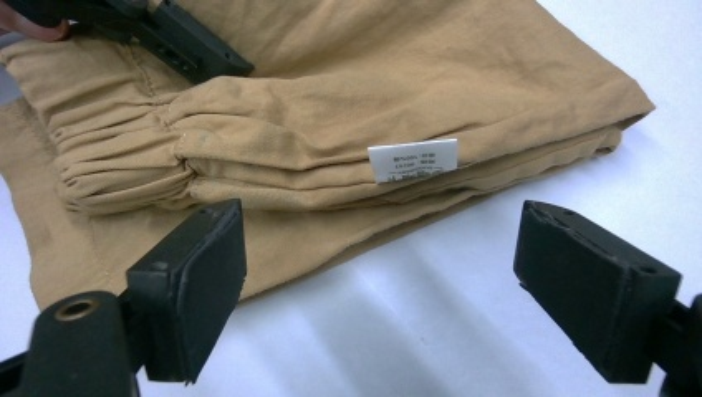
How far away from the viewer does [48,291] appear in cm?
11.9

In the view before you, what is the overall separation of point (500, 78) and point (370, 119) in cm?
5.8

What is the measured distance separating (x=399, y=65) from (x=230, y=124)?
0.075m

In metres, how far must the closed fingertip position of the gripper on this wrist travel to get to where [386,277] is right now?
0.029

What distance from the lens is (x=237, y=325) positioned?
126mm

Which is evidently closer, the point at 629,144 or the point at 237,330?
the point at 237,330

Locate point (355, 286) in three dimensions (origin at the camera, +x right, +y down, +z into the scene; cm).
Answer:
(0.2, 3.2, 12.9)

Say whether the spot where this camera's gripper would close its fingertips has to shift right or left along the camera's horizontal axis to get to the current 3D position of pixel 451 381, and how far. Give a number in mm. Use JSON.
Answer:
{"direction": "right", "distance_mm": 24}

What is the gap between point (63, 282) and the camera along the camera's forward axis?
118 mm

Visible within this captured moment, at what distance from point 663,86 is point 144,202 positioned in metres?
0.218

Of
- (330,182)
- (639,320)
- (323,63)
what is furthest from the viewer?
(323,63)

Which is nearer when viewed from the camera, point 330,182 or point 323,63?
point 330,182

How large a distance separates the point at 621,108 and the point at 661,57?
0.076 meters

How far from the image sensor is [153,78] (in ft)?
0.491

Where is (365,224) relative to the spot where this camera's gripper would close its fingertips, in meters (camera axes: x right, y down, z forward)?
(-0.003, 0.003, 0.022)

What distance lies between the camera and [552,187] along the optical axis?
5.56 inches

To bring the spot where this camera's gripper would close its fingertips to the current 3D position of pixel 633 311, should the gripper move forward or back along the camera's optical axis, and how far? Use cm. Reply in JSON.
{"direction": "back", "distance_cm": 5.1}

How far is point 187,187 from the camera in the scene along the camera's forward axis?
118 mm

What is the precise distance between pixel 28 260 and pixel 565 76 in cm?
21.2

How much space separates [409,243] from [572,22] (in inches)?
5.62

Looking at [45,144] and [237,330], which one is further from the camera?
[45,144]

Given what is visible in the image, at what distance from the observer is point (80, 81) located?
0.143 meters

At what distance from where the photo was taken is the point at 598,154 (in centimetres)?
14.6

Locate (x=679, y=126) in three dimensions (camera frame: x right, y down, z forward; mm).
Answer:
(138, -30, 150)

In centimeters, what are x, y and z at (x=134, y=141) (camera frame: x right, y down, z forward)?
(-7.1, -1.9, 11.9)

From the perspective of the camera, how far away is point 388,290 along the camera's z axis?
0.128 m

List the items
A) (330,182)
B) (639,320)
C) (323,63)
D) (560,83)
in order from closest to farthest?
(639,320) < (330,182) < (560,83) < (323,63)
